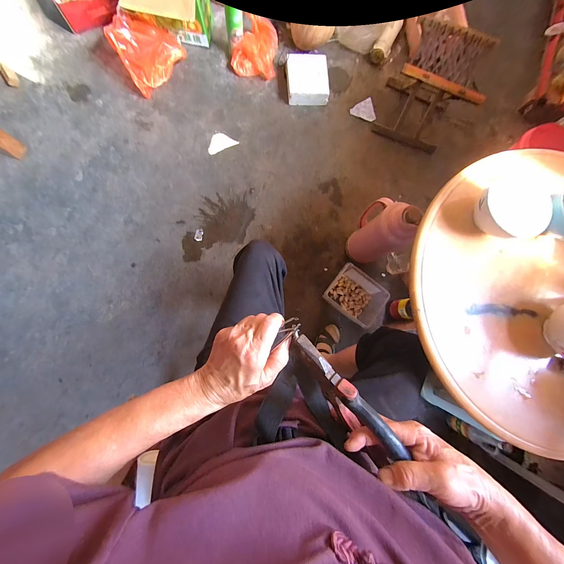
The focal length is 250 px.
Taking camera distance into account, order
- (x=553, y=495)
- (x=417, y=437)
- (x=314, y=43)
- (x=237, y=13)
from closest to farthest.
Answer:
1. (x=417, y=437)
2. (x=553, y=495)
3. (x=237, y=13)
4. (x=314, y=43)

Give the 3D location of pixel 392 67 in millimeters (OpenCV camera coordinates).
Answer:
(478, -926, 1060)

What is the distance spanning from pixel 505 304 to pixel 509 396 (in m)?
0.171

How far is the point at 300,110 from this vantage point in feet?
3.374

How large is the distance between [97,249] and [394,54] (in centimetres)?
144.7

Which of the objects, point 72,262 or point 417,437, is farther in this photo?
point 72,262

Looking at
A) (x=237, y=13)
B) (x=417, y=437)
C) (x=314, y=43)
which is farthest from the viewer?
(x=314, y=43)

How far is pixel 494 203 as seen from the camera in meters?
0.525

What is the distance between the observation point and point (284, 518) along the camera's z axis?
0.181 m

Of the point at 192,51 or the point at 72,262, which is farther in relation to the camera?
the point at 192,51

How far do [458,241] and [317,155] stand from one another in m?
0.724

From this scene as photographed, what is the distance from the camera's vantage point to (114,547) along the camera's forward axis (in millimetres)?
160

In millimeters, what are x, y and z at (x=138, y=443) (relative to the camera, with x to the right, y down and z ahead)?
(-139, 156, 238)

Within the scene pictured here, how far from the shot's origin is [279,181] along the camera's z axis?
3.283ft

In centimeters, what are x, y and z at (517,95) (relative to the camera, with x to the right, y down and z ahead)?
(100.6, -79.6, 105.1)

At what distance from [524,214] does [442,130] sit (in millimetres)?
803

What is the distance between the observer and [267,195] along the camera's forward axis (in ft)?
3.230

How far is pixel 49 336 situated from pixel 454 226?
4.098ft

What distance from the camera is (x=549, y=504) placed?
680mm

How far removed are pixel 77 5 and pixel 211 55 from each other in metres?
0.464

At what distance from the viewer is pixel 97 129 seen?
0.940 m

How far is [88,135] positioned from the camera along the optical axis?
0.936 m

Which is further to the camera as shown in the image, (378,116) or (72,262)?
(378,116)
